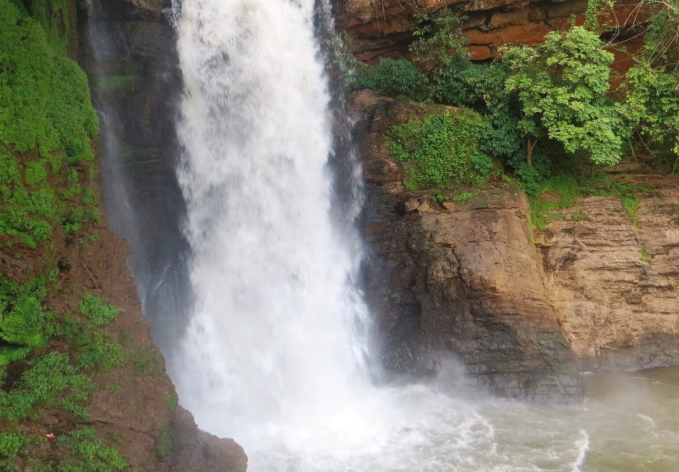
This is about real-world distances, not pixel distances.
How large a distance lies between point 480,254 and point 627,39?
7573mm

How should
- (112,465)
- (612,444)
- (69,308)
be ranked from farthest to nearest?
1. (612,444)
2. (69,308)
3. (112,465)

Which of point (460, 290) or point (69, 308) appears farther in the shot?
point (460, 290)

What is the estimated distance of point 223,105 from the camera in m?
12.8

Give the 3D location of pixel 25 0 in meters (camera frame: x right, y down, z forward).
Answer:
(-4.97, -3.73, 8.58)

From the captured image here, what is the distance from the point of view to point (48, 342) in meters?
6.26

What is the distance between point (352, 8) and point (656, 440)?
1262 cm

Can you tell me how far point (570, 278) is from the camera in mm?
13193

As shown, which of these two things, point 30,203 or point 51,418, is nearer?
point 51,418

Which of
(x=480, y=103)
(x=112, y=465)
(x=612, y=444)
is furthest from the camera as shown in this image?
(x=480, y=103)

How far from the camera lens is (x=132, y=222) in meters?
11.9

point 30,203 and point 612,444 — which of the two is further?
point 612,444

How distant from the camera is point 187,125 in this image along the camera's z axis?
1248 cm

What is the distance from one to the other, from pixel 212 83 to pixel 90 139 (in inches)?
199

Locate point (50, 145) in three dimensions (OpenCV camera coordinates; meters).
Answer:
(-3.90, -1.22, 7.32)

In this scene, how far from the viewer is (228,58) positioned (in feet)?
42.4

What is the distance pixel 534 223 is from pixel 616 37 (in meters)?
6.08

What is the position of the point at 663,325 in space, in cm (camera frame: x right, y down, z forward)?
(752, 209, 1347)

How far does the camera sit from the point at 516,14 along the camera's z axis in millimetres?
15685

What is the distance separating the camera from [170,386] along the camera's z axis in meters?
7.03

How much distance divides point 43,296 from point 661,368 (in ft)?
42.6

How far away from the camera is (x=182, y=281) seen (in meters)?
12.0

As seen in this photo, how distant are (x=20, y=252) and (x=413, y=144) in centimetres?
901
